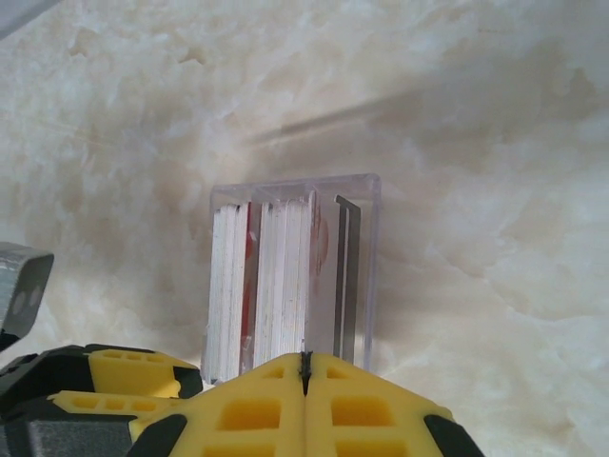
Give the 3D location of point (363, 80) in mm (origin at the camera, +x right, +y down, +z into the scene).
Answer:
(33, -85, 209)

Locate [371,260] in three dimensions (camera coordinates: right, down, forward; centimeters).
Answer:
(3.6, 1.5, 20.1)

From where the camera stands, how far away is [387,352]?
19.6 cm

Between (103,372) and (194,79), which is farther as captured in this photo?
(194,79)

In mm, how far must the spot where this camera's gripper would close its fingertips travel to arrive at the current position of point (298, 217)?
69

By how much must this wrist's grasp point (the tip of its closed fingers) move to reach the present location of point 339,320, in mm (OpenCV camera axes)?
(16, 6, 85)

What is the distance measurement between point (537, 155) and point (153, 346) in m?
0.28

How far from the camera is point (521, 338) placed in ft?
0.55

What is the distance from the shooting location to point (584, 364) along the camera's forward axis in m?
0.15

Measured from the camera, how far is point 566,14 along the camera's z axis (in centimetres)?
16.4

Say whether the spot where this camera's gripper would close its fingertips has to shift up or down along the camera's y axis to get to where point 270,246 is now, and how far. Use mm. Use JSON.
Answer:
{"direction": "up", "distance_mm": 30}

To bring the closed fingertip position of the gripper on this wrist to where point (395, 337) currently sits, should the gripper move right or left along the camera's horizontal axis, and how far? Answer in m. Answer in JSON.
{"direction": "right", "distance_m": 0.047}

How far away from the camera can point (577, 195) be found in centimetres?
15.9

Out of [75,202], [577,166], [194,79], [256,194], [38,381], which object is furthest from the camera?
[75,202]

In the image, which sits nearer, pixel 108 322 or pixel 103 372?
pixel 103 372

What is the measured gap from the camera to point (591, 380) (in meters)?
0.15

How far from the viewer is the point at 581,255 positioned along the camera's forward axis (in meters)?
0.16

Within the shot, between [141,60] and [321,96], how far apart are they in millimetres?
177

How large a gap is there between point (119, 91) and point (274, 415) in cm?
33.1

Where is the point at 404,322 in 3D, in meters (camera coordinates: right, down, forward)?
(0.052, 0.046, 0.192)

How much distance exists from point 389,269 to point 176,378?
0.448 ft

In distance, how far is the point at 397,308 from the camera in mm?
194

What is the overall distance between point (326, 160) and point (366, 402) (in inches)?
6.52

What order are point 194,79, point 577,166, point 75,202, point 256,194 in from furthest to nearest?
1. point 75,202
2. point 194,79
3. point 256,194
4. point 577,166

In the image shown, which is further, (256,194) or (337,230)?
(256,194)

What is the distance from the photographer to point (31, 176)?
1.267ft

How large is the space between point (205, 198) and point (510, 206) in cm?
19.0
